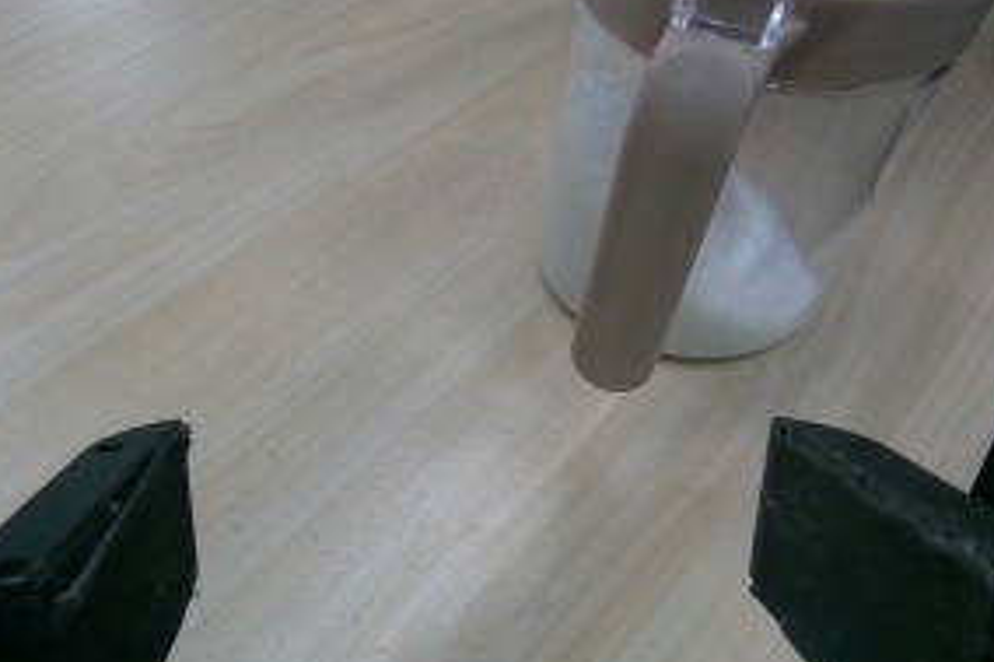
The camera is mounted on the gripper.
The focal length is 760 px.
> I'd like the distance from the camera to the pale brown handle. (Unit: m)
0.118 m
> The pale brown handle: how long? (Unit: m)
0.067 m
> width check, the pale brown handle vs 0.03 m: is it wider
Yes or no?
No
